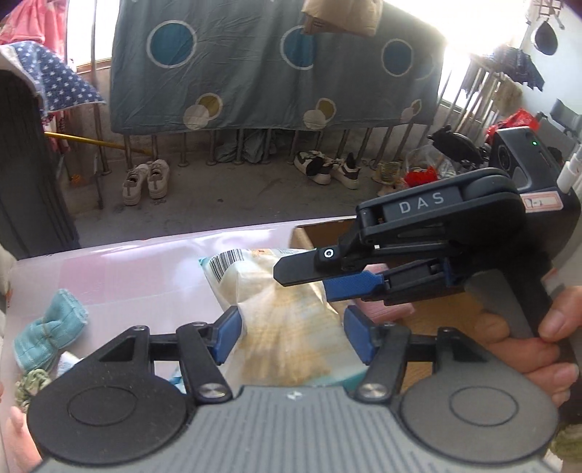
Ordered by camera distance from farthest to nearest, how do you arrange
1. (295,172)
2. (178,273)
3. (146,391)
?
1. (295,172)
2. (178,273)
3. (146,391)

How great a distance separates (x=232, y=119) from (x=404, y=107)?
956 mm

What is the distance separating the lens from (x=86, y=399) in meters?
0.044

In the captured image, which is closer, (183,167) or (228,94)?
(228,94)

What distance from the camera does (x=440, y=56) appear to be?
1083 millimetres

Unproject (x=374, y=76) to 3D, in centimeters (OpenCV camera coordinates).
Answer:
(41.2, -86.4, 114.0)

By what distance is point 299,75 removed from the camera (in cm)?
107.3

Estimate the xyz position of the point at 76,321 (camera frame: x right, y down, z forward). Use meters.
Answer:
(-0.284, 0.098, 0.259)

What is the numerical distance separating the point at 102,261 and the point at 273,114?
109.3 centimetres

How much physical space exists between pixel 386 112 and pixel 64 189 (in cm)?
175.9

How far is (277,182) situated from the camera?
134.9 centimetres

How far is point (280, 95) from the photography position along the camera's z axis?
1138 mm

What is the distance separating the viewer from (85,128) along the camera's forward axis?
0.969 metres

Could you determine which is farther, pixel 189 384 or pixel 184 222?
pixel 184 222

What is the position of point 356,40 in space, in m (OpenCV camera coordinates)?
(0.298, -0.970, 0.980)

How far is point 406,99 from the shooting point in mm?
1272

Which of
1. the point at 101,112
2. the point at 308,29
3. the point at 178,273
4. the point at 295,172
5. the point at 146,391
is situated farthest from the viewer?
the point at 295,172

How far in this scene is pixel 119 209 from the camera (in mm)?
1019

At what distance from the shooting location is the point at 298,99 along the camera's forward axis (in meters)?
1.172

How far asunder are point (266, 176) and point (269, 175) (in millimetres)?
16

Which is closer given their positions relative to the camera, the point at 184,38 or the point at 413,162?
the point at 184,38

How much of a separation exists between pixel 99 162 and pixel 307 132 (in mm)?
1127

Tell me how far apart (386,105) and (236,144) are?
84.0 cm
